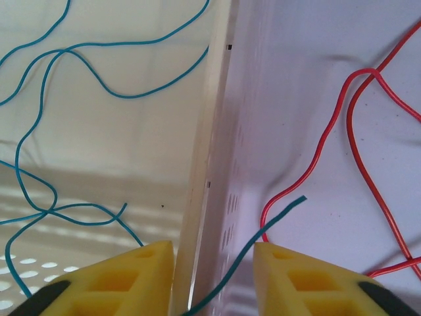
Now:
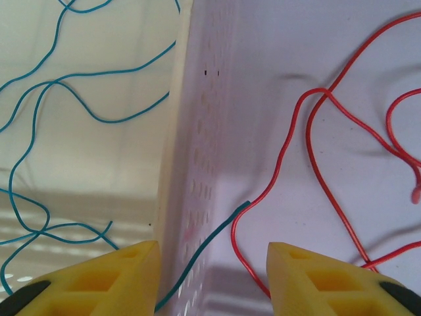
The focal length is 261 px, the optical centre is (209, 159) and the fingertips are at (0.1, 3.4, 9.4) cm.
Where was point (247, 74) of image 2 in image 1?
[285, 53]
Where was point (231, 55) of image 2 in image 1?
[267, 32]
